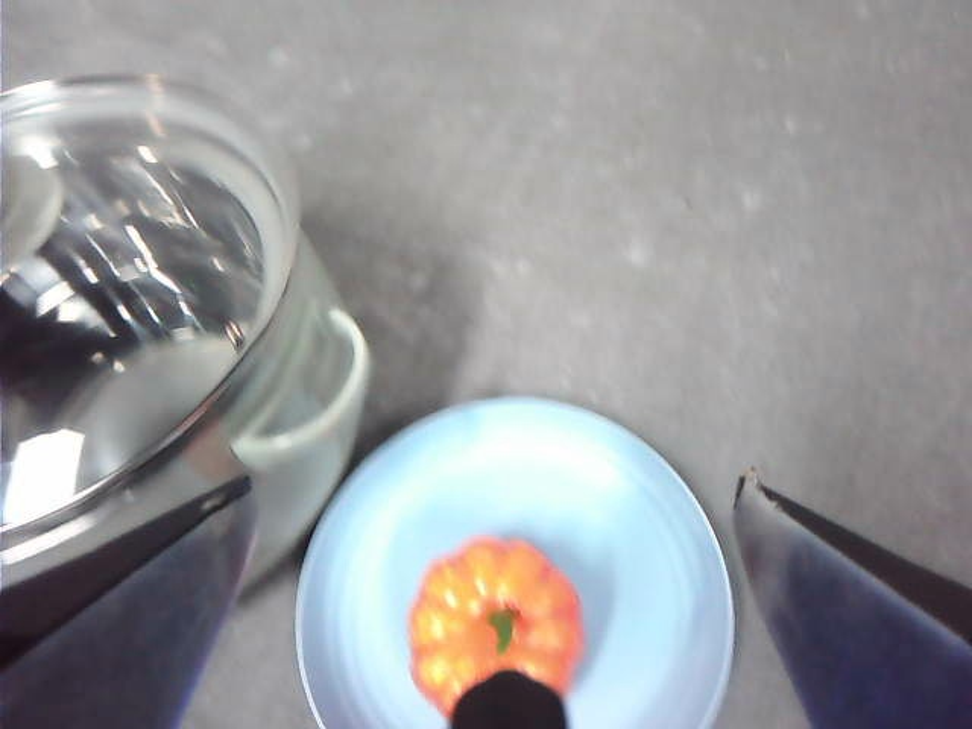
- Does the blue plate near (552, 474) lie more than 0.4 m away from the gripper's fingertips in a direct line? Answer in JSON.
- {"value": false}
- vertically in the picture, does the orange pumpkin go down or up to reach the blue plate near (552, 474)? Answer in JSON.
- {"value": "up"}
